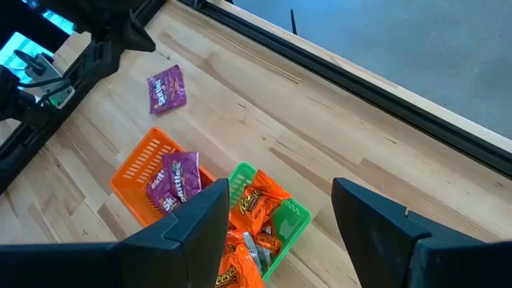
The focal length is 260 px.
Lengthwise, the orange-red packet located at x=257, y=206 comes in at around 8 cm.
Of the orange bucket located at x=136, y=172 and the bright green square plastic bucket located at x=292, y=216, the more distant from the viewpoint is the orange bucket.
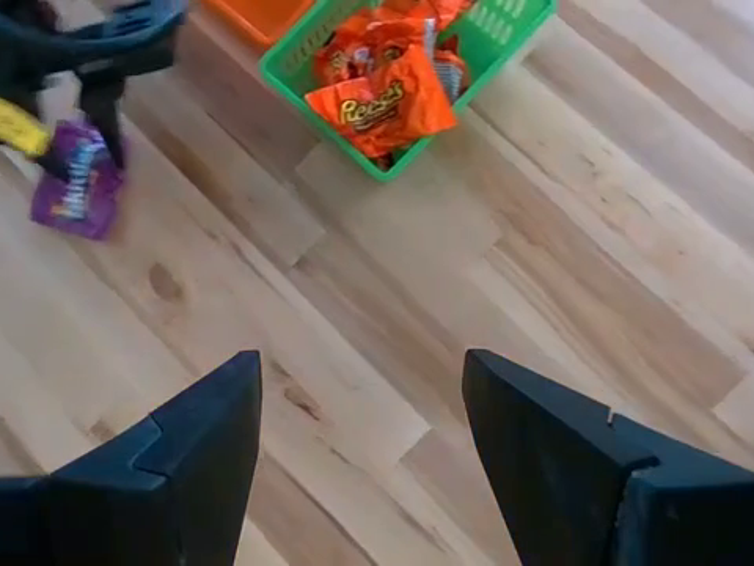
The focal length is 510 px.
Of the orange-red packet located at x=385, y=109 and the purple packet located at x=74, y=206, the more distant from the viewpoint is the purple packet.
